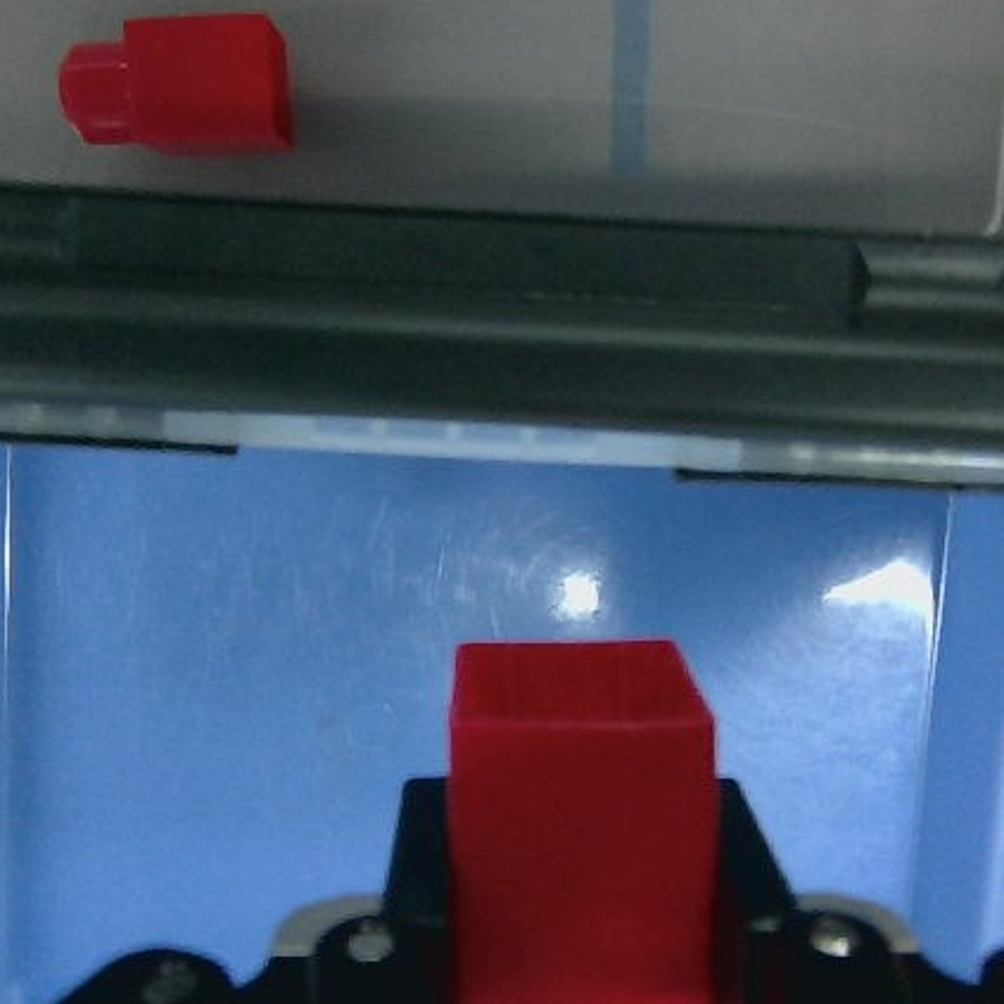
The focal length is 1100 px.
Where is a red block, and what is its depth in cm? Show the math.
Location: (193, 84)
Edge pixels: (176, 17), (176, 153)
Apparent span = 153 - 17 = 136 px
True span ~ 3.4 cm
Distance from the camera = focal length * true span / apparent span = 1100 * 3.4 / 136 = 27.5 cm
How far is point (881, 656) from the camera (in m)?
0.338
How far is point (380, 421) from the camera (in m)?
0.160
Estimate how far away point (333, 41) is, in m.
0.315
